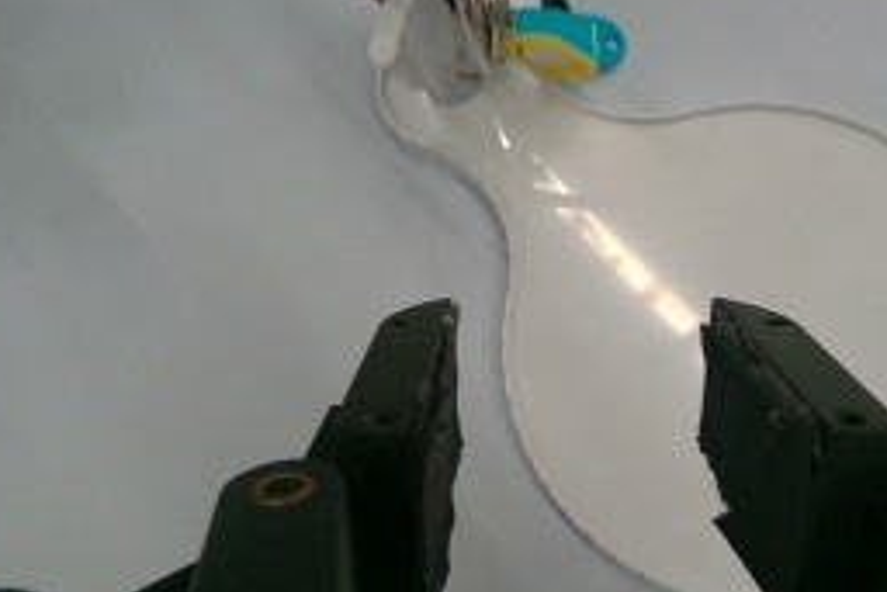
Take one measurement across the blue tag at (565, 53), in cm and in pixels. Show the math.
True span ≈ 2.5 cm
Opposite edges: (562, 82), (570, 13)
Span in pixels = √((570 − 562)² + (82 − 13)²) = 69 px
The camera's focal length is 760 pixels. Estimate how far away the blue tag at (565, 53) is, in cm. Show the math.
Distance from the camera = focal length × true span ÷ span in pixels = 760 × 2.5 ÷ 69 = 27.5 cm
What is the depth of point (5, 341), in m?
0.297
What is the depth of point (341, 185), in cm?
29.1
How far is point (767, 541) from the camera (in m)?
0.083
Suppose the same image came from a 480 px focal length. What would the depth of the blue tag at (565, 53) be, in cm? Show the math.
Distance from the camera = focal length × true span ÷ span in pixels = 480 × 2.5 ÷ 69 = 17.4 cm
